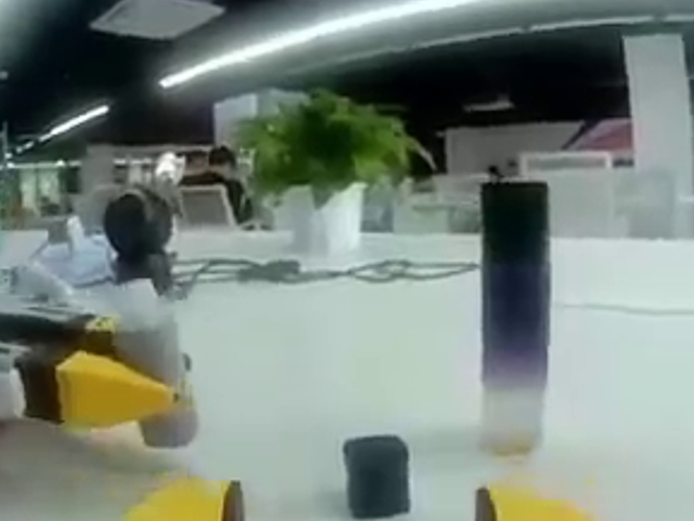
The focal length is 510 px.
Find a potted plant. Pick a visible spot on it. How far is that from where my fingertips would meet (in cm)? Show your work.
Where the fingertips would meet: at (421, 455), depth ≈ 12.8 cm
Potted plant: at (325, 145), depth ≈ 88.8 cm
Ahead = object depth − fingertip depth = 88.8 − 12.8 = 76.0 cm
Right of the fingertips ≈ -10.6 cm
Down from the fingertips ≈ -23.7 cm
Distance = √(ahead² + right² + down²) = √(76.0² + (-10.6)² + (-23.7)²) = 80.3 cm
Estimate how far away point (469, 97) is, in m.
4.803
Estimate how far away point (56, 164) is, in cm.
462.4
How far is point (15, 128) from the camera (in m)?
4.387
